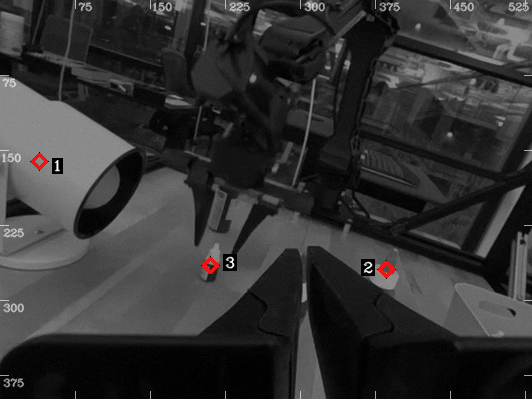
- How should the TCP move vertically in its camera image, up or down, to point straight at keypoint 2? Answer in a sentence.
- The gripper should go down.
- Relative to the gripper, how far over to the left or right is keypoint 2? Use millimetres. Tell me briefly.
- Just about 110 millimeters right.
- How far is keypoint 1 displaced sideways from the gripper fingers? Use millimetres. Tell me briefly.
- 215 millimeters left, approximately.
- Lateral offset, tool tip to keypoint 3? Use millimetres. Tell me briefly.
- From here, 82 millimeters left.
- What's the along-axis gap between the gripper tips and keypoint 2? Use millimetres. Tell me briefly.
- About 228 millimeters.
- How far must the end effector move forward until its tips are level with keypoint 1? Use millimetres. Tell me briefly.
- About 212 millimeters, forward only.
